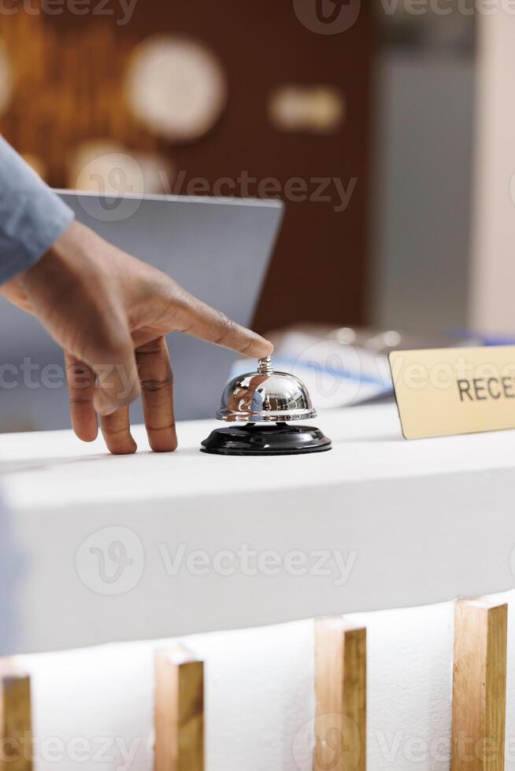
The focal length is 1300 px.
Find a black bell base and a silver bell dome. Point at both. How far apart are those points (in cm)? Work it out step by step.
Black bell base: pixel (265, 439), depth ≈ 92.1 cm
Silver bell dome: pixel (265, 397), depth ≈ 91.8 cm
Difference in the image plane ≈ 3.0 cm
Depth difference = 92.1 − 91.8 = 0.3 cm
Distance = √(difference in the image plane² + depth difference²) = √(3.0² + 0.3²) = 3.0 cm
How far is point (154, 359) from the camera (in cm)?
93.0
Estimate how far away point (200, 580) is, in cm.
81.3
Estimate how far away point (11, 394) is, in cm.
99.8
